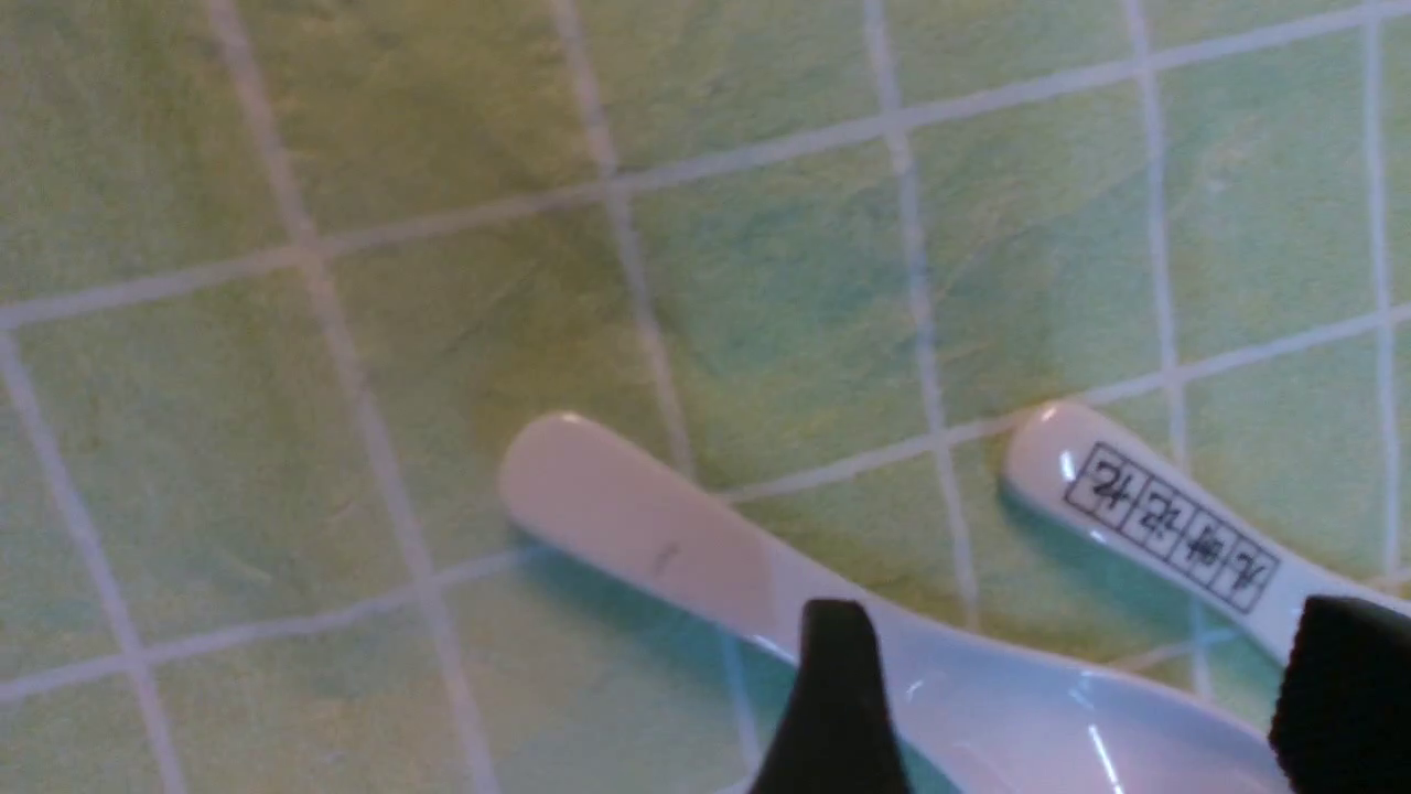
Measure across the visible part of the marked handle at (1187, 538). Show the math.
True span ≈ 1.5 cm
Edges: (1163, 578), (1213, 497)
Span in pixels = √((1213 - 1163)² + (578 - 497)²) = 95 px
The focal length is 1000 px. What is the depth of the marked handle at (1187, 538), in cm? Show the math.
Depth = focal length · true span / span in pixels = 1000 · 1.5 / 95 = 15.8 cm
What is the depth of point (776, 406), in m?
0.14
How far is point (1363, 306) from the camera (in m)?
0.17
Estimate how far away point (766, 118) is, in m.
0.14
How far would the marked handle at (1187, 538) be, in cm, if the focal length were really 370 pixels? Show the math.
Depth = focal length · true span / span in pixels = 370 · 1.5 / 95 = 5.8 cm
